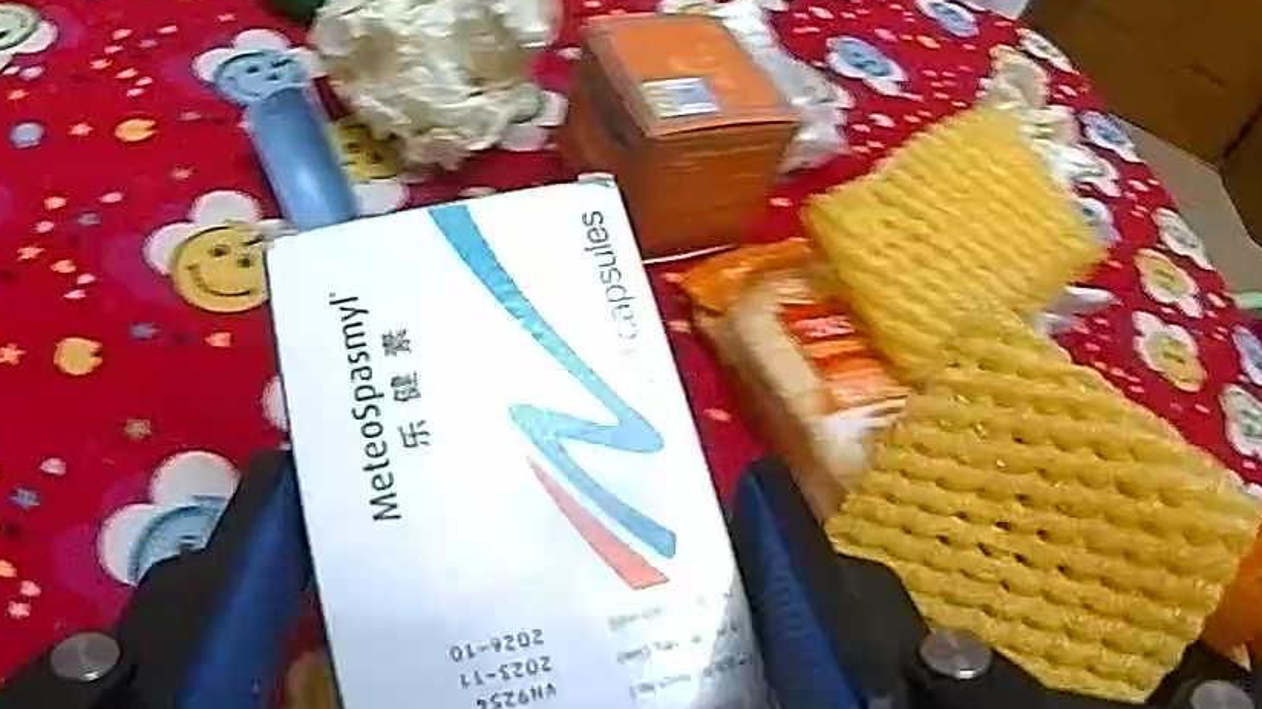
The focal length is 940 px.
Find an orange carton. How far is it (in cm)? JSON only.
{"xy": [676, 107], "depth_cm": 21.8}
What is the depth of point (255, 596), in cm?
9.0
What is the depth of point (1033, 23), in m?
1.538
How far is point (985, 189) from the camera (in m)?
0.234
